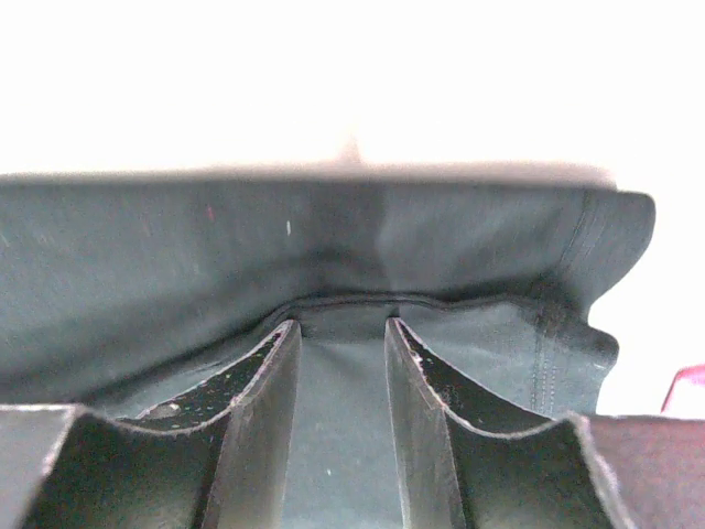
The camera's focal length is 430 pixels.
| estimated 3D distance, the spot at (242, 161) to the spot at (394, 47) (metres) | 0.05 |
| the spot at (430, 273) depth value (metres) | 0.14 |
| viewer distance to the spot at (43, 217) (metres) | 0.12 |
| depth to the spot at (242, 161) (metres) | 0.12 |
